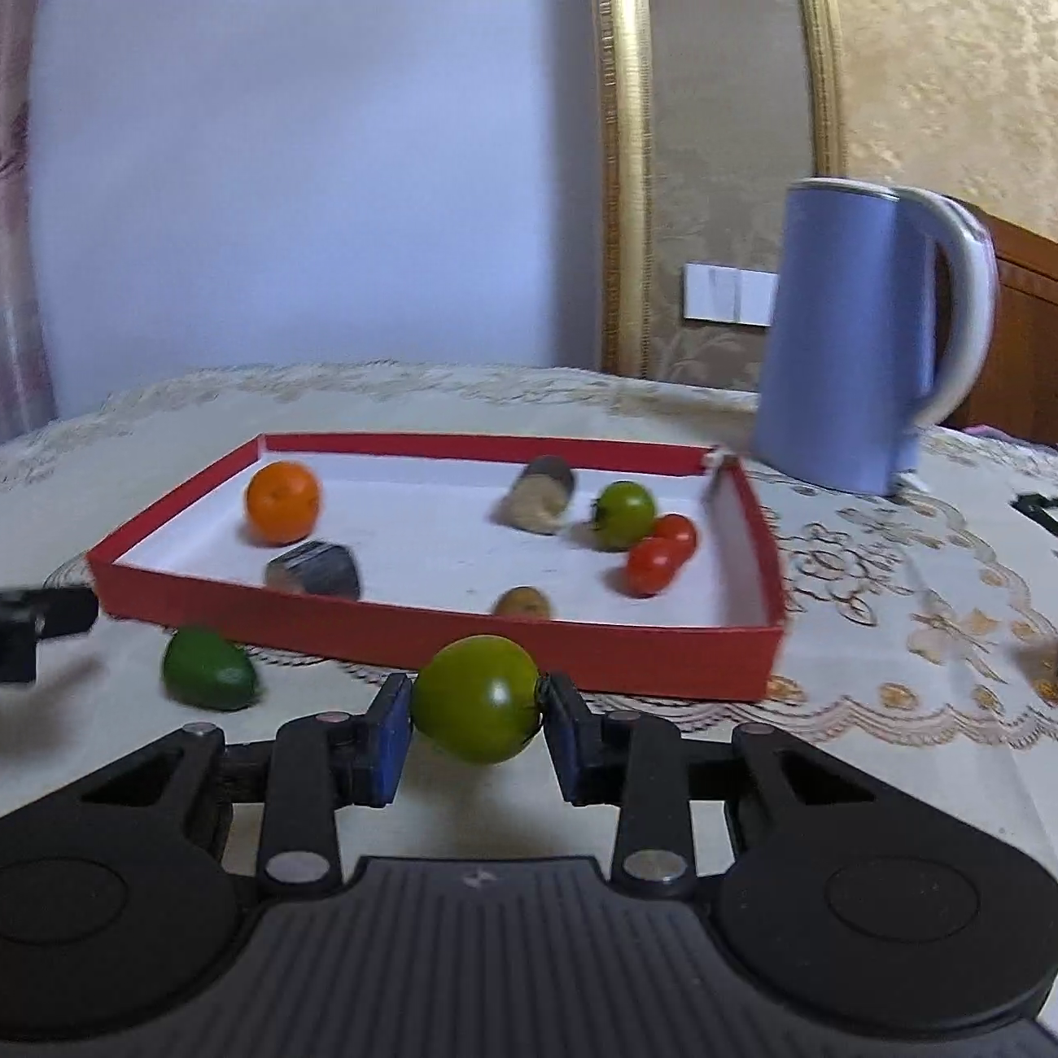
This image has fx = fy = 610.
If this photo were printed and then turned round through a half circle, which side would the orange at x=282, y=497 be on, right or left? right
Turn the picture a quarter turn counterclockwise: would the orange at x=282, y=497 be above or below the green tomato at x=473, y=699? below
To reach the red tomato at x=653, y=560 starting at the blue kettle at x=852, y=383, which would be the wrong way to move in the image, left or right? right
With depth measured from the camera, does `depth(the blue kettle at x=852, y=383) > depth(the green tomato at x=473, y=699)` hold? yes
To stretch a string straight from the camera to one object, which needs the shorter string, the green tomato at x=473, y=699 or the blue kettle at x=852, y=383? the green tomato
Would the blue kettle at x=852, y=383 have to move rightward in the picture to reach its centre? no
